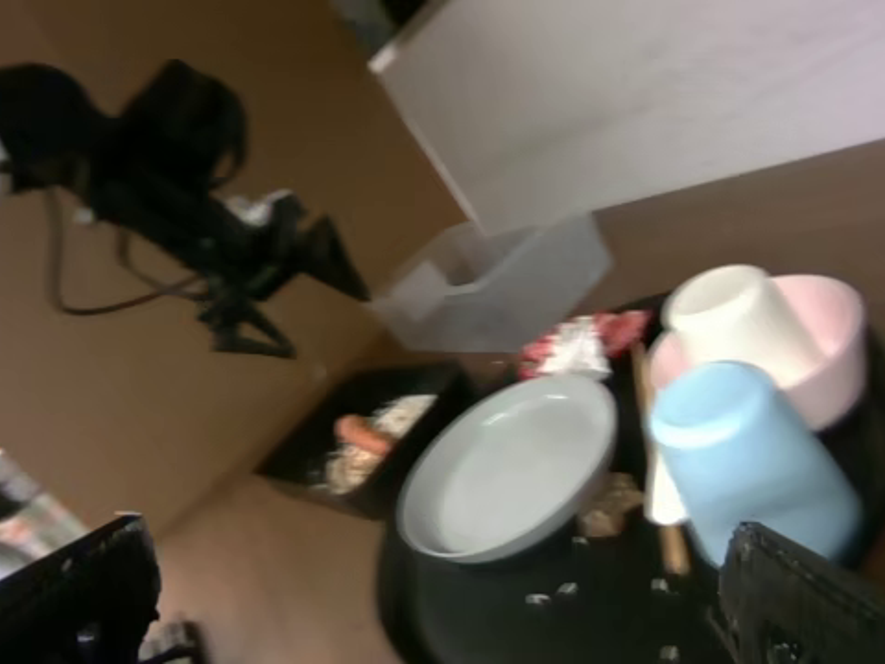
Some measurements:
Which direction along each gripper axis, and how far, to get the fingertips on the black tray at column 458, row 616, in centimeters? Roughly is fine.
Right by 1 centimeter, then down by 25 centimeters, then forward by 20 centimeters.
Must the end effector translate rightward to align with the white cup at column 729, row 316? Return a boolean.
True
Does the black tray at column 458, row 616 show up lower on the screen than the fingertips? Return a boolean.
True.
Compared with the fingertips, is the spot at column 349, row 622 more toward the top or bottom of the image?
The spot at column 349, row 622 is closer to the bottom edge than the fingertips.
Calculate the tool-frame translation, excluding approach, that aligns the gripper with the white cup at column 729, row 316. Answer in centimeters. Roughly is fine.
The sideways and vertical offset from the gripper's axis to the white cup at column 729, row 316 is 16 centimeters right and 6 centimeters down.
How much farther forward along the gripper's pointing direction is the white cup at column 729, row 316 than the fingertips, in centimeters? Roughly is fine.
~23 centimeters.
